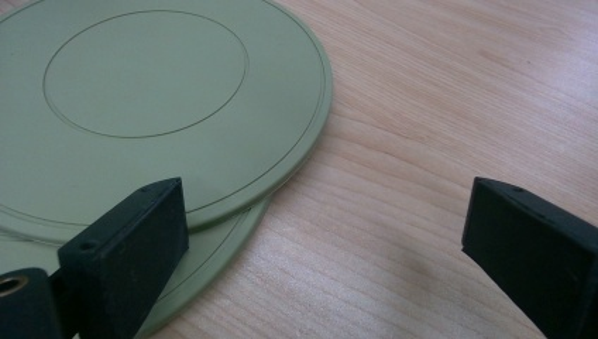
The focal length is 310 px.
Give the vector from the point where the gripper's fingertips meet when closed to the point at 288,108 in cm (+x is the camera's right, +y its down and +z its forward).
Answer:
(-1.3, -3.0, 0.6)

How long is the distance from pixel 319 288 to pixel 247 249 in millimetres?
29

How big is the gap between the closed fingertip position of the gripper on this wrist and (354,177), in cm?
2.5

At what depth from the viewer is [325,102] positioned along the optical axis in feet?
0.41

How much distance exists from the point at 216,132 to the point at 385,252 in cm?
7.6

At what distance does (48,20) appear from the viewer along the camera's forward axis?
13.5 centimetres

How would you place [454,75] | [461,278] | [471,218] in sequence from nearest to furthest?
[471,218], [461,278], [454,75]

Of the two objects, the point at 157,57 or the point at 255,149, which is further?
the point at 157,57

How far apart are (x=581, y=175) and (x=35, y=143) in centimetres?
22.1

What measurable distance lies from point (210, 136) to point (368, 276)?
0.244 ft

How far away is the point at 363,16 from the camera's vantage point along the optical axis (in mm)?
196

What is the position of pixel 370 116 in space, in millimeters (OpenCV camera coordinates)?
(35, -26, 151)

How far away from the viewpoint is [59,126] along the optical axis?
99mm

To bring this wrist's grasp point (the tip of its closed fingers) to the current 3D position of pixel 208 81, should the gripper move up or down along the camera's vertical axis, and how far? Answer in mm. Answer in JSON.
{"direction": "up", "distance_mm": 42}

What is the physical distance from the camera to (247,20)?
6.14 inches

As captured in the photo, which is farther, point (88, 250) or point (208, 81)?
point (208, 81)

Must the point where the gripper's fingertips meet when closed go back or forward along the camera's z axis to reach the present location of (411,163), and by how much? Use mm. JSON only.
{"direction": "forward", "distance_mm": 26}

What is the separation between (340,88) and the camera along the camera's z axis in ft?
0.52

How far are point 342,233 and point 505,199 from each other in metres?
0.06

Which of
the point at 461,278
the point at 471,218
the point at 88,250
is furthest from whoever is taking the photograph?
the point at 461,278

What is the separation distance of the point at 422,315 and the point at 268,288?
0.176ft

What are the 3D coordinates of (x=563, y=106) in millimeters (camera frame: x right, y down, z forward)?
(146, -34, 167)

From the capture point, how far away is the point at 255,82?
0.13m

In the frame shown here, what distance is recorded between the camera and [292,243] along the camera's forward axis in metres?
0.11

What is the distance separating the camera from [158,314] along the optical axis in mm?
80

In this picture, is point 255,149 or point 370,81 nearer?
point 255,149

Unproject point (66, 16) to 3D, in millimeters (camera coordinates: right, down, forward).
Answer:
(-106, -70, 139)
